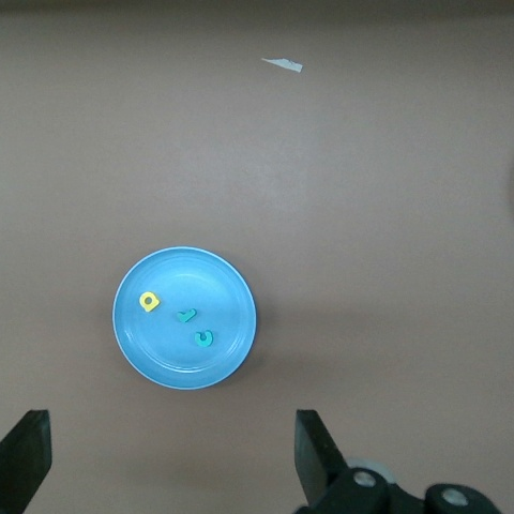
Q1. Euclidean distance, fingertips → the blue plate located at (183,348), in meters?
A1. ~0.431 m.

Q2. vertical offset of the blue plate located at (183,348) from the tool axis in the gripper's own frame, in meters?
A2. 0.098 m down.

